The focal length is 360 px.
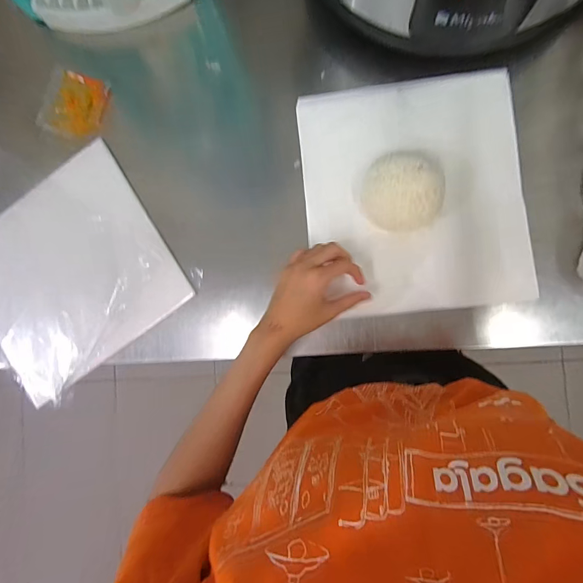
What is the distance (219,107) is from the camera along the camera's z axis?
0.681 metres

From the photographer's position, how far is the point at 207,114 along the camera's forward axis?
2.220ft

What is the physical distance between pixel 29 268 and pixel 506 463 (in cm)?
57.4

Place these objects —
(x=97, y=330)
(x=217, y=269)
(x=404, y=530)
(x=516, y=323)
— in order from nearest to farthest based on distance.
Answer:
(x=404, y=530), (x=516, y=323), (x=97, y=330), (x=217, y=269)

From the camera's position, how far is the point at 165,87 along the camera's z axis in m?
0.606

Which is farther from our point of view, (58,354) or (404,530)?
(58,354)

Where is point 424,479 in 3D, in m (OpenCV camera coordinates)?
(0.075, 0.106, 0.201)

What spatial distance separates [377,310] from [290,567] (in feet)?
0.982

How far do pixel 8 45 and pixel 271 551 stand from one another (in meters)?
0.725

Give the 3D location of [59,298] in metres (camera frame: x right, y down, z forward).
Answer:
(-0.310, 0.010, 0.477)

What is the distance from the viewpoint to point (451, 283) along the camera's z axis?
1.366 ft

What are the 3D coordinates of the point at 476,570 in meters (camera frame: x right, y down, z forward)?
(0.082, 0.123, 0.157)

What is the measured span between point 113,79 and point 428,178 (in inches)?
21.03

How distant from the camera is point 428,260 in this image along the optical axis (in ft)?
1.369

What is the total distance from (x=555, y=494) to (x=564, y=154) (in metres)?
0.421

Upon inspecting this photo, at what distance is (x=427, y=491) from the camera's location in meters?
0.196

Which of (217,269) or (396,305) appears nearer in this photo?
(396,305)

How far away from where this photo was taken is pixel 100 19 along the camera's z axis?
0.496 m

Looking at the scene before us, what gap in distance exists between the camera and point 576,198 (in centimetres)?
41.3

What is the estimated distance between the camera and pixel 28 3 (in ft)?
1.585

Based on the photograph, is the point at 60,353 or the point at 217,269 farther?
the point at 217,269

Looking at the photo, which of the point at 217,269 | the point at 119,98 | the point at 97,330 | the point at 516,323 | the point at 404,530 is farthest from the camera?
the point at 217,269

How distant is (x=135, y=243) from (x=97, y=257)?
56 mm
